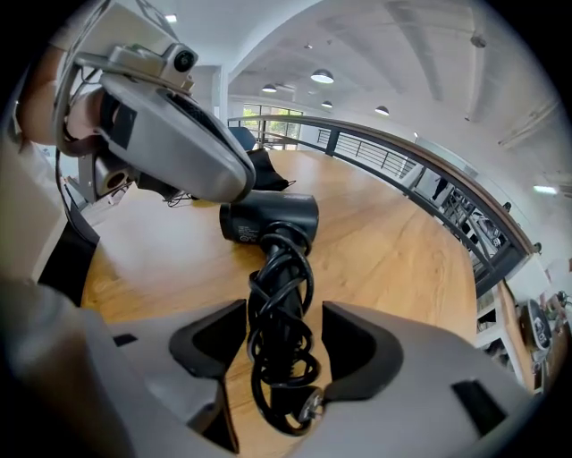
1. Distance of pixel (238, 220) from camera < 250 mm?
Yep.
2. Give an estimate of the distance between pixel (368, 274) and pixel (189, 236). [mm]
272 mm.
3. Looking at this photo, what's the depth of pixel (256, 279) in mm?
111 mm.
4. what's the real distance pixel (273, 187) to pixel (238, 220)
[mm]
182 mm.
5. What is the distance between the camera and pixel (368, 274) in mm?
172 mm.
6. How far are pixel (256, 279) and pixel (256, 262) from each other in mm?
57 mm.
